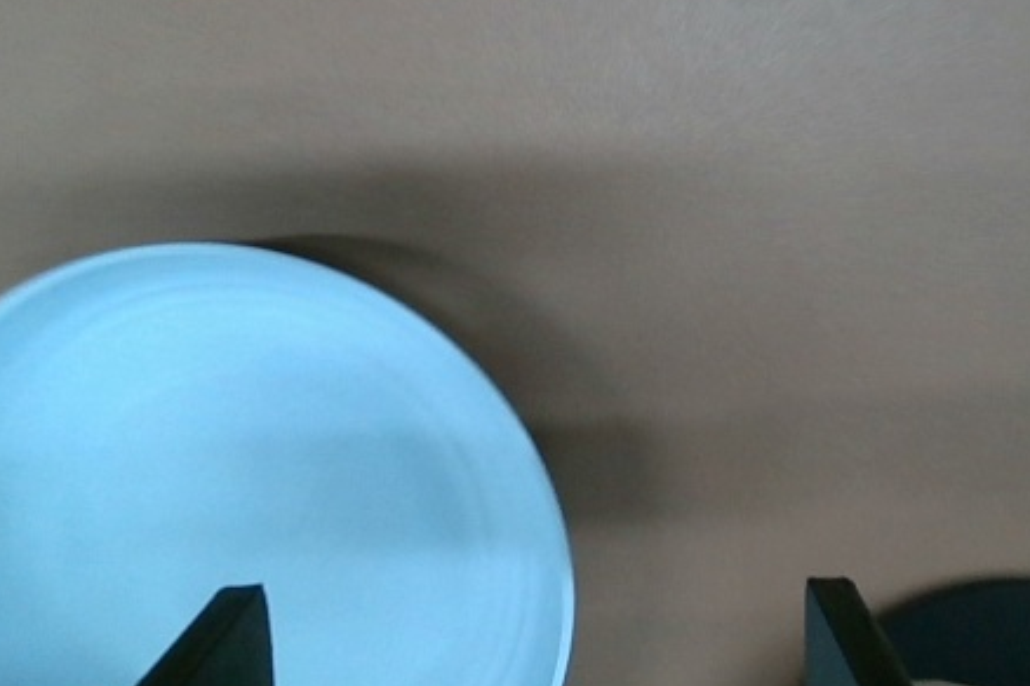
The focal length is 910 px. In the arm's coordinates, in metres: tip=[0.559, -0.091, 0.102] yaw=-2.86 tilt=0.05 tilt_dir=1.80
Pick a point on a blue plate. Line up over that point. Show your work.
Blue plate: pixel (165, 424)
Where the gripper would land: (559, 409)
Error right in the picture: about -0.114 m
Error up in the picture: about 0.000 m
Picture right, in the arm's axes = (cos(yaw), sin(yaw)) = (cos(-2.86), sin(-2.86)) = (-0.961, -0.278)
Picture up, in the arm's axes = (-sin(yaw), cos(yaw)) = (0.278, -0.961)
Move = error right * picture right + error up * picture up = -0.114 * (-0.961, -0.278) + 0.000 * (0.278, -0.961) = (0.110, 0.032) m
Target = tip + move = (0.559, -0.091) + (0.110, 0.032) = (0.669, -0.059) m
Distance to move = sqrt(0.110^2 + 0.032^2) = 0.115 m
Lined up to begin with (within 0.02 m)? 0.115 >= 0.02, so no
